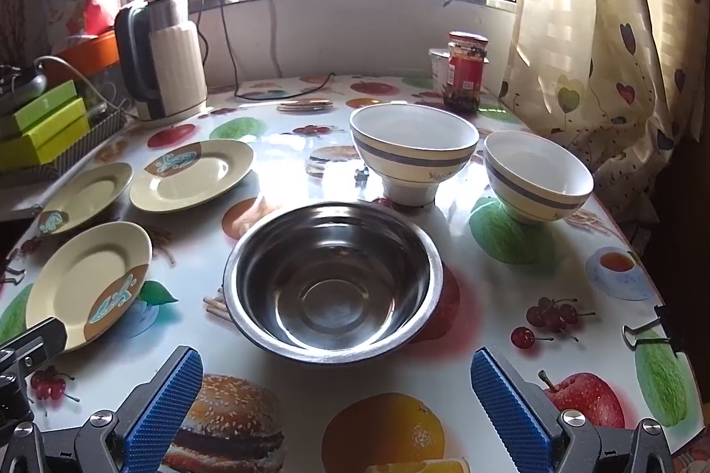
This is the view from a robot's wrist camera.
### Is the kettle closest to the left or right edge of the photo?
Left.

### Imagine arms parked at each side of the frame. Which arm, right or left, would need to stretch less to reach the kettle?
Left.

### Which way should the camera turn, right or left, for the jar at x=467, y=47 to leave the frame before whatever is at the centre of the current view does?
Left.

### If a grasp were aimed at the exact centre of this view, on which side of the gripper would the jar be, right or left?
Right.

